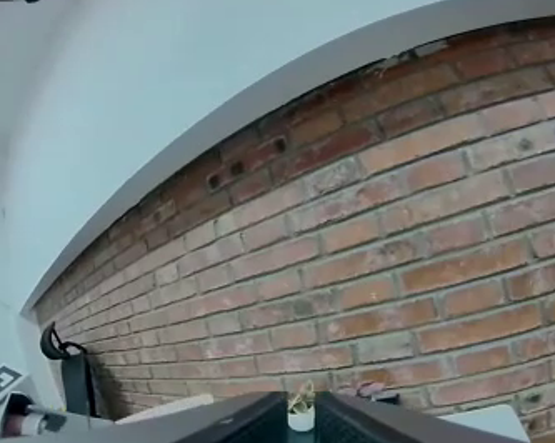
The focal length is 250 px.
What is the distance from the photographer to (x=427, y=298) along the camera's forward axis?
1.267 ft

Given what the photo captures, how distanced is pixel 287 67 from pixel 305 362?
0.577m

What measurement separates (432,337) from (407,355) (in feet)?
0.197

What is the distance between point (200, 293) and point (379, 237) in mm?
477

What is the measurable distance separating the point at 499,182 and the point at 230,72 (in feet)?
1.708

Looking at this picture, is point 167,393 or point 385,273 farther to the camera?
point 167,393

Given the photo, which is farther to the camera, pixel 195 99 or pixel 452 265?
pixel 195 99

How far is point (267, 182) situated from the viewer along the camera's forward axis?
569mm

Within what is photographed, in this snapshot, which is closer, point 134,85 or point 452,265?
point 452,265

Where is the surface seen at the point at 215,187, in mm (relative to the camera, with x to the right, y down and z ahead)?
(-156, -88, 643)

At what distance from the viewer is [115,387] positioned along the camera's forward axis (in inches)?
35.71

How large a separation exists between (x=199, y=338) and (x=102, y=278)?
1.977ft

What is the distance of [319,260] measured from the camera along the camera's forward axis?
0.499 meters

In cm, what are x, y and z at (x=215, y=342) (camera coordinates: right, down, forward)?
(-17.1, 31.6, 61.3)

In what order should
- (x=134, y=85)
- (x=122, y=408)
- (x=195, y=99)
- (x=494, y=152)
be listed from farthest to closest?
1. (x=122, y=408)
2. (x=134, y=85)
3. (x=195, y=99)
4. (x=494, y=152)

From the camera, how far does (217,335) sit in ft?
2.007

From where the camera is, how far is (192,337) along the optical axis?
0.656m

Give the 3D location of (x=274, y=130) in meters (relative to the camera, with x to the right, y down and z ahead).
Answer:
(-0.009, -0.207, 0.572)

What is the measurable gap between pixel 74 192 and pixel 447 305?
1120 mm

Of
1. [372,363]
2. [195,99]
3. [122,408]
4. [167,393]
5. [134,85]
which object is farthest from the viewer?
[122,408]

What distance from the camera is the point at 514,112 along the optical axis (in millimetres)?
338

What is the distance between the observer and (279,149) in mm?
562

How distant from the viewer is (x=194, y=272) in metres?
0.664
